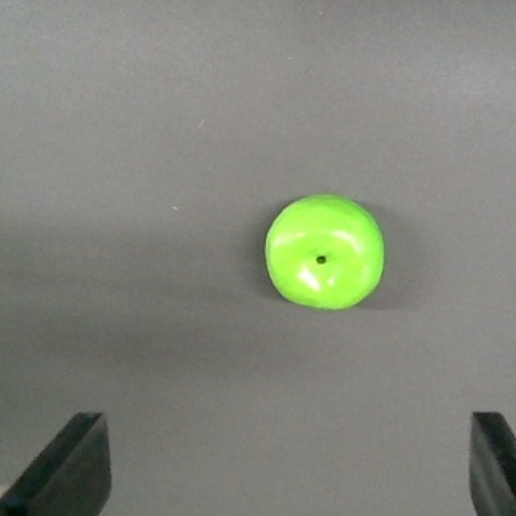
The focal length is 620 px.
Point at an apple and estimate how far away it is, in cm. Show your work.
Location: (325, 242)
Endpoints: (266, 251), (384, 251)
Size in the image = 384 - 266 = 118 px
True size ≈ 7.5 cm
Depth = focal length × true size / size in the image = 620 × 7.5 / 118 = 39.4 cm
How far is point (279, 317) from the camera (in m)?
0.46
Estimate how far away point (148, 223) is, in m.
0.45
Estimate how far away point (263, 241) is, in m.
0.45
